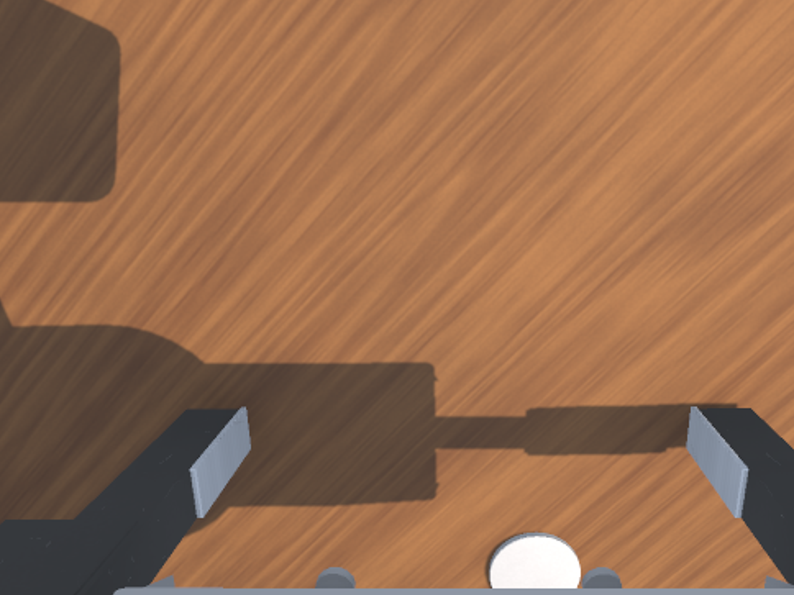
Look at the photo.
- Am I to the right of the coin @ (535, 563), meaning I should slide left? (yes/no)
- No.
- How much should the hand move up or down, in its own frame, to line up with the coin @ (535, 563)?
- 3.9 cm down.
